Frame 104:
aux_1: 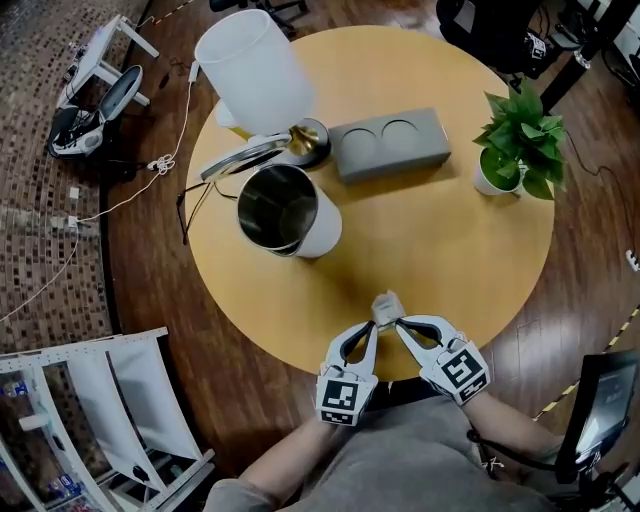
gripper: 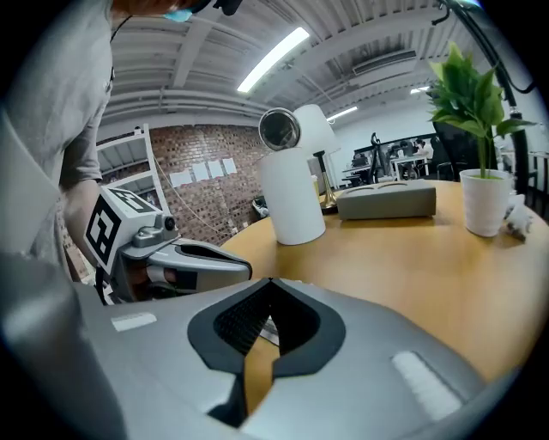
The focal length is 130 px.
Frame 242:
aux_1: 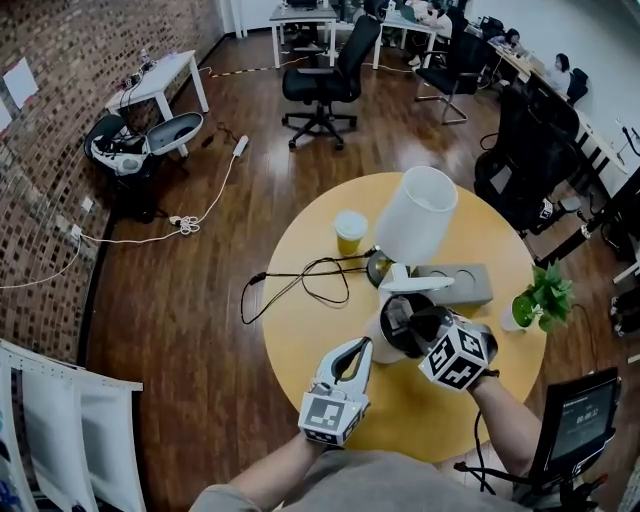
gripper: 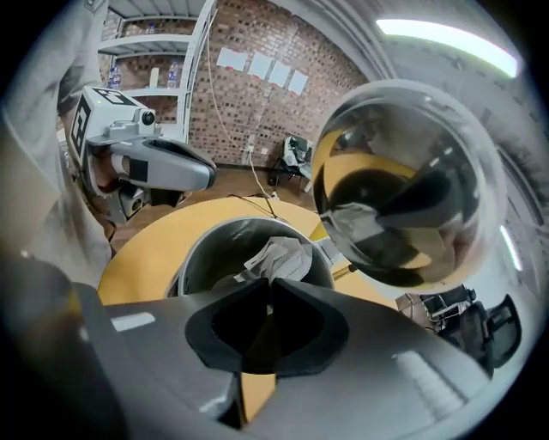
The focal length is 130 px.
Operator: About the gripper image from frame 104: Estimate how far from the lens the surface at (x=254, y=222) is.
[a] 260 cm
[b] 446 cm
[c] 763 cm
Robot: a
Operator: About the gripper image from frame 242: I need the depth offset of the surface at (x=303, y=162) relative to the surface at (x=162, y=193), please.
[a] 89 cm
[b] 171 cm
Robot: b
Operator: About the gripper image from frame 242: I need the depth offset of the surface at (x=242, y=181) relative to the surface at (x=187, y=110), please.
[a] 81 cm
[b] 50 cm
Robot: a
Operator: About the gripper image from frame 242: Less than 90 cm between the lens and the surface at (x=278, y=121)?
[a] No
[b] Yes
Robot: a
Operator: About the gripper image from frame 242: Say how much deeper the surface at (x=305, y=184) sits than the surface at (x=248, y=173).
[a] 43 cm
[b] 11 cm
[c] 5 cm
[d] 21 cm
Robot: a
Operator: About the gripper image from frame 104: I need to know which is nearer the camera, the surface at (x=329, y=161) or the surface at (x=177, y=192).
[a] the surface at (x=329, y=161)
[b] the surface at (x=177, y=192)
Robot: b
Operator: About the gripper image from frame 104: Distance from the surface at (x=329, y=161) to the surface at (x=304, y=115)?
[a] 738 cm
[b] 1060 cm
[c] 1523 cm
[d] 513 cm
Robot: d
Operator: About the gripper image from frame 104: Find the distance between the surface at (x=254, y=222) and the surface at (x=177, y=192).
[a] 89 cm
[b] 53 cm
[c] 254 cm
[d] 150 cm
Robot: d
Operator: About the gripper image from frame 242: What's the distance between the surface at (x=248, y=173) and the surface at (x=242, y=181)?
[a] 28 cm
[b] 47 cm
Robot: a
